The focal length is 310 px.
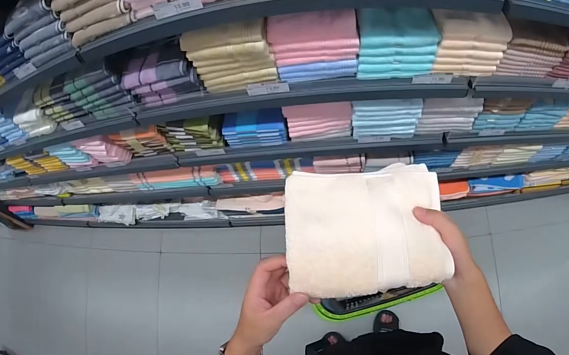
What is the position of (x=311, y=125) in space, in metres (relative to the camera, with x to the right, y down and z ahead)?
(0.079, -0.153, 0.913)

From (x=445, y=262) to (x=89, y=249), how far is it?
2.279 metres

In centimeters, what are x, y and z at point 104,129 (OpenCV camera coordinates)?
(-58.9, -14.9, 88.9)

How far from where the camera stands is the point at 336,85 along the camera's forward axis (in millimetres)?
739

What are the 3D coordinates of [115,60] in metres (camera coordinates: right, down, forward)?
(-0.470, -0.307, 0.718)

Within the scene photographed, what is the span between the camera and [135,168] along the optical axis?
44.20 inches

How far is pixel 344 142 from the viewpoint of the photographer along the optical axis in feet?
3.222

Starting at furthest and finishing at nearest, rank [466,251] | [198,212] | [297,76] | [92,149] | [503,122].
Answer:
1. [198,212]
2. [92,149]
3. [503,122]
4. [297,76]
5. [466,251]

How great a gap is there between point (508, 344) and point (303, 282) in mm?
300

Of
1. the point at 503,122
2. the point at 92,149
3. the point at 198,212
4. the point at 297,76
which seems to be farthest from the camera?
the point at 198,212

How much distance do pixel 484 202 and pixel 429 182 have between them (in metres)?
1.236

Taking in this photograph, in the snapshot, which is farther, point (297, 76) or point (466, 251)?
point (297, 76)

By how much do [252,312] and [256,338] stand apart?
0.035 m

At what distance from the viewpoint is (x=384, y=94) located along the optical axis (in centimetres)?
74.9

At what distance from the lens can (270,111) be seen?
93.3cm

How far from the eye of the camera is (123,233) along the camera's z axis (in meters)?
1.883

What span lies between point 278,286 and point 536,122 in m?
1.033

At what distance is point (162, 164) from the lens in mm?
1079

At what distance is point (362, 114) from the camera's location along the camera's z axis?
0.819m

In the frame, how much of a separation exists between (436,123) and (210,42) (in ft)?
2.233

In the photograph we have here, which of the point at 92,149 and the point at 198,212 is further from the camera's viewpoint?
the point at 198,212

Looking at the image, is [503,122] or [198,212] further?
[198,212]

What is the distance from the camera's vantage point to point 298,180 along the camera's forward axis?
0.411 m
